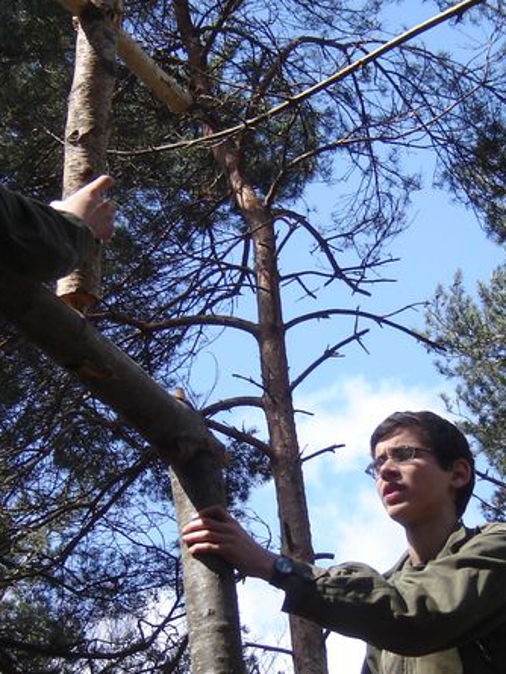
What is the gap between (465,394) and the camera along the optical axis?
406 inches

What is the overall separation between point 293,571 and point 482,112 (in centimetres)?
601

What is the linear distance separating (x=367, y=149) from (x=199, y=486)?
19.4 feet

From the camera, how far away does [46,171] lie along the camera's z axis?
25.2ft

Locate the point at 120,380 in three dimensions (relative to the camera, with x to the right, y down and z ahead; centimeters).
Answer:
(-27, 9, 261)

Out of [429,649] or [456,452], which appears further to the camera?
[456,452]

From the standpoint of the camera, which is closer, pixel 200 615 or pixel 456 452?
pixel 200 615

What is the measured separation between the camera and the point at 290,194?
9.06 meters

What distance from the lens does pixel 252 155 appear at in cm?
896

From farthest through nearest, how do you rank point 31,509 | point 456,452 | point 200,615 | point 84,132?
point 31,509 → point 84,132 → point 456,452 → point 200,615

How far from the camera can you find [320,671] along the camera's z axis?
696cm

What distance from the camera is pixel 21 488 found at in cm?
757

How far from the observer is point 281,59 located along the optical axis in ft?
25.8

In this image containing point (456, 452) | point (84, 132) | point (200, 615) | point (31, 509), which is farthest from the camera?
point (31, 509)

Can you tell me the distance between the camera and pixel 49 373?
7.50m

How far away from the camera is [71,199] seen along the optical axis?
9.60 feet

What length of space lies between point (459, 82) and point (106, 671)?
4.22 metres

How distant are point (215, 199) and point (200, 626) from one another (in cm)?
627

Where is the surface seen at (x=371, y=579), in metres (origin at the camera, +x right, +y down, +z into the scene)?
(0.24, 0.49, 2.62)

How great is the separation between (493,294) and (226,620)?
8.60 m

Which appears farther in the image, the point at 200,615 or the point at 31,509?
the point at 31,509

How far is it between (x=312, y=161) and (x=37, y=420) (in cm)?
279

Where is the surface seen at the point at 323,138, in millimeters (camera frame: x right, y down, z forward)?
(469, -1316, 8721)
